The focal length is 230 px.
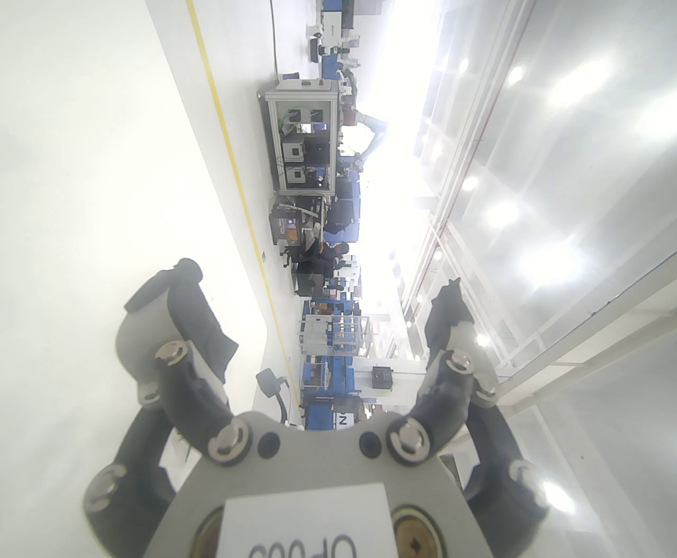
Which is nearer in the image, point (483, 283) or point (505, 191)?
point (505, 191)

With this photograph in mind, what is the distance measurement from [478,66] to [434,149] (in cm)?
163.7

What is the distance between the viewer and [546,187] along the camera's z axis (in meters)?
3.619

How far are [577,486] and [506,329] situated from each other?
8.009 feet

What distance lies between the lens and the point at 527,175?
390.0cm

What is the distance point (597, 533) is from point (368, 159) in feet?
20.682

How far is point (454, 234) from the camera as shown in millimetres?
5822

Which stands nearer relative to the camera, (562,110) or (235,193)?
(235,193)

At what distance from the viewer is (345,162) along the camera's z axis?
384.4 centimetres

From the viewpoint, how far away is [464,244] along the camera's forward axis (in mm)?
5487

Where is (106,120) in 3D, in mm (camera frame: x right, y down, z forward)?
(-253, -181, 272)

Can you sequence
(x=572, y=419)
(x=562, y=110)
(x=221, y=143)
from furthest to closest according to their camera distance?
(x=572, y=419) > (x=562, y=110) > (x=221, y=143)

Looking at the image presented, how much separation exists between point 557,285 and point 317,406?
587.4cm

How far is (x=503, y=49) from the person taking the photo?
414.5 centimetres

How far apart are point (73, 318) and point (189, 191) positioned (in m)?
0.279

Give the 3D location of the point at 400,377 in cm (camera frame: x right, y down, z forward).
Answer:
(210.2, 281.2, 660.4)

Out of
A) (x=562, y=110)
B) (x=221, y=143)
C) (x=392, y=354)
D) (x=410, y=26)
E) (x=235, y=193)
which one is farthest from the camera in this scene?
(x=392, y=354)

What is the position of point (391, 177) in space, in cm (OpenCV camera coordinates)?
(168.8, -257.7, 607.5)

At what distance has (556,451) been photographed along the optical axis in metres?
3.968

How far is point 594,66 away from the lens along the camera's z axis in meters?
2.971

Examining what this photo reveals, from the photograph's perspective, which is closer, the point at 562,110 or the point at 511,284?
the point at 562,110

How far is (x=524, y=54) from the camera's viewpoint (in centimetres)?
392.0

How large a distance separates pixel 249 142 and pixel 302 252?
1967mm
